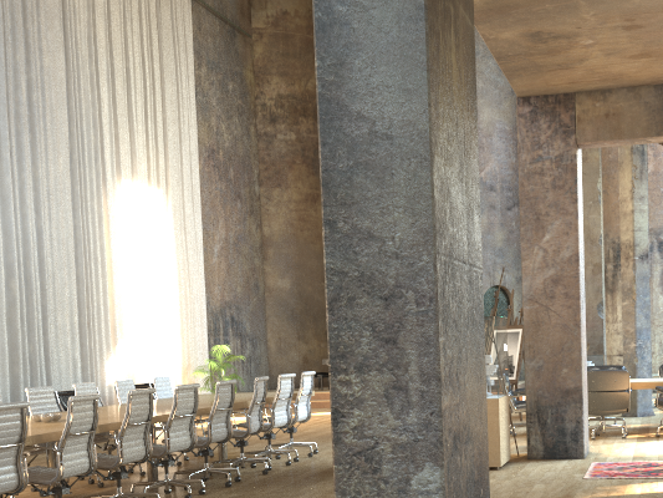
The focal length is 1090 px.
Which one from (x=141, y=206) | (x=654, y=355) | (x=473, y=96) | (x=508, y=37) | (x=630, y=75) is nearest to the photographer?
(x=473, y=96)

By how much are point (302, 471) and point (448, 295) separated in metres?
7.42

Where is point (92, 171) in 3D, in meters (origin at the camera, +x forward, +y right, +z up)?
(19.11, -4.00, 1.25)

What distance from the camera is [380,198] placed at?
4.26m

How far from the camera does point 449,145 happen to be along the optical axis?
15.0 feet

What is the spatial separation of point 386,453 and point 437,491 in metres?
0.25

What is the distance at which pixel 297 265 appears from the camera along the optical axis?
90.0ft

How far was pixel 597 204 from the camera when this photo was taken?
18.4 m

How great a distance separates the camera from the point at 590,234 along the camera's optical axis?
60.2 feet

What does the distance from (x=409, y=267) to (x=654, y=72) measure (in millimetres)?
7567

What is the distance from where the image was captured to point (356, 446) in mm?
4219

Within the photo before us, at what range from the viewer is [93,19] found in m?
19.8

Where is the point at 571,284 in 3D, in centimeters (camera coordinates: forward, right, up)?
(1157, 255, -37)

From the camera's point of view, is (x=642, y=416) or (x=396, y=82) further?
(x=642, y=416)

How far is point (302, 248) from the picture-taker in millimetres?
27538

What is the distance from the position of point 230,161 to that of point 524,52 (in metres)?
16.0

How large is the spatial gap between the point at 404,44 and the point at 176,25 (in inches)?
764

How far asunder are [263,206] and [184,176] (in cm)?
474

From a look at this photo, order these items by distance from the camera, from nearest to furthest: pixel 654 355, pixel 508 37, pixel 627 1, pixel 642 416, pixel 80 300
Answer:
pixel 627 1
pixel 508 37
pixel 642 416
pixel 80 300
pixel 654 355

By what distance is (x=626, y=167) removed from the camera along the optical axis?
17485 mm

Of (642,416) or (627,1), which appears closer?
(627,1)

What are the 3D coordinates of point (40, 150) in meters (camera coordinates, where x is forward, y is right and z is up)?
(17.66, -4.48, 1.47)

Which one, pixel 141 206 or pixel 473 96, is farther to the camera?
pixel 141 206
